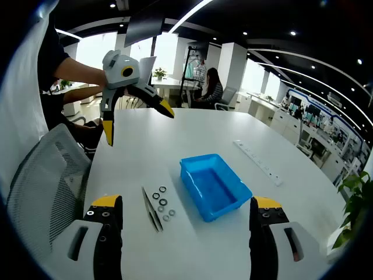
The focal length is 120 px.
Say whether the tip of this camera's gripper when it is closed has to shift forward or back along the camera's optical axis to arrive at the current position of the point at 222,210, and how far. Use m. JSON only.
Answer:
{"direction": "forward", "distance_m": 0.076}

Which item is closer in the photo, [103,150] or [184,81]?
[103,150]

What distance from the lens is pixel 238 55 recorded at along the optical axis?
319.1cm

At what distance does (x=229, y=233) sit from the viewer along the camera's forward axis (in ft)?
0.659

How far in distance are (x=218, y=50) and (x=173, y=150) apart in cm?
486.1

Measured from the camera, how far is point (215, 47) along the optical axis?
3494mm

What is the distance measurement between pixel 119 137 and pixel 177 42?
4.335 meters

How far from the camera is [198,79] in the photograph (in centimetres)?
190.9

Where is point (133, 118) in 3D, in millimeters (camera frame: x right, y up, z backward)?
(-286, 130, -606)

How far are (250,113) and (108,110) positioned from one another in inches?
130.25

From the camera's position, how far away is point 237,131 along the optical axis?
67.0cm

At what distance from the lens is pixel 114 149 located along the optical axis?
1.225 feet

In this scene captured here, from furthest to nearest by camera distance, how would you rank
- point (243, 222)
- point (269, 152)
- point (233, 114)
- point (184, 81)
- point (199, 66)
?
point (184, 81)
point (199, 66)
point (233, 114)
point (269, 152)
point (243, 222)

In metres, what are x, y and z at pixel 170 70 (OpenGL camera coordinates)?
(-0.565, 2.445, -3.603)

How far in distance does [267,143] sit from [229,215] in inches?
22.00

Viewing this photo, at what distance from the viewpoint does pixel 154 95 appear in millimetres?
265

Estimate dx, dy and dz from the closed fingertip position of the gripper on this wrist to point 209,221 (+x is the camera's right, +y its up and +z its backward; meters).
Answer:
(0.043, -0.105, -0.094)

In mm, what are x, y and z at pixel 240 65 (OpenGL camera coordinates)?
(1871, 2727, -3423)

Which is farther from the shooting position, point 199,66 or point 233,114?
point 199,66

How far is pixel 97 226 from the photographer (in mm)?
50

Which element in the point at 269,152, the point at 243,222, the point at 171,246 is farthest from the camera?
the point at 269,152

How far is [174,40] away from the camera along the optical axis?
10.099 feet

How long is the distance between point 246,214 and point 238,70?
458.3 cm

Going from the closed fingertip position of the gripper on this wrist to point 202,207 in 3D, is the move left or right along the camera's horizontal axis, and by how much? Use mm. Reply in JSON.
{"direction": "right", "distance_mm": 28}

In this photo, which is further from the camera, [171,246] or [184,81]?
[184,81]

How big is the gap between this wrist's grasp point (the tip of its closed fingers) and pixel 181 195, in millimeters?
168

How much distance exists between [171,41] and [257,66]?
3629mm
